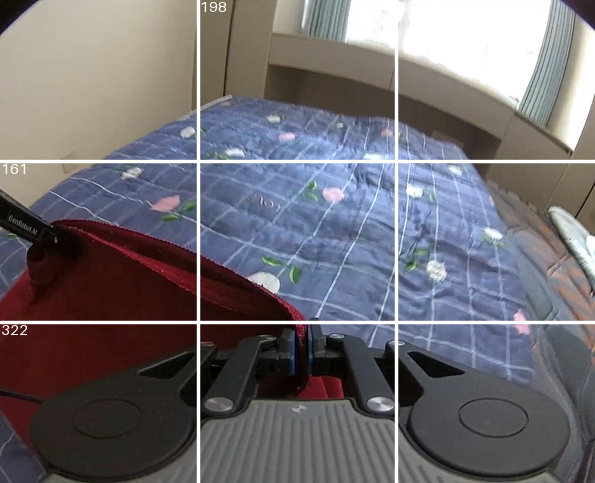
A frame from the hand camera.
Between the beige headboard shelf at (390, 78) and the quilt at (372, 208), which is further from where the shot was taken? the beige headboard shelf
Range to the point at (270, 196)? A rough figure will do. ~0.47 meters
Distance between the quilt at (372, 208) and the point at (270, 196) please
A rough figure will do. ~0.18 meters
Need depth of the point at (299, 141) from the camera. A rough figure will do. ~0.67 meters
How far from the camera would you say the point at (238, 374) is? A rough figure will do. ~0.07 meters
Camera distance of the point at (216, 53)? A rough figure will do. ~1.26 meters
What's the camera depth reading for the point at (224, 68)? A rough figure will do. ~1.32 meters
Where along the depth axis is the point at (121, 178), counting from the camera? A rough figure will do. ~0.44 meters
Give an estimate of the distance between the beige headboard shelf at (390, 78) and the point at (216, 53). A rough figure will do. ~1.03 meters
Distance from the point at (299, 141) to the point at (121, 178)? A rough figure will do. ~0.44 meters
